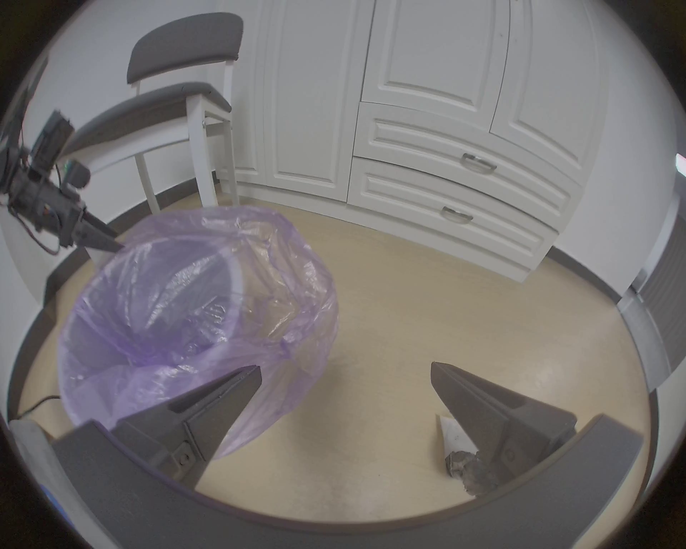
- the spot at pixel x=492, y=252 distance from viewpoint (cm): 56.8
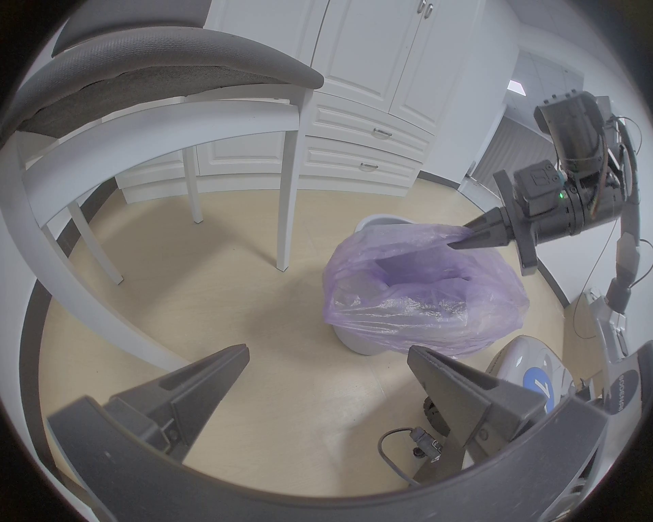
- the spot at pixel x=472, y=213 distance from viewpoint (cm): 148.3
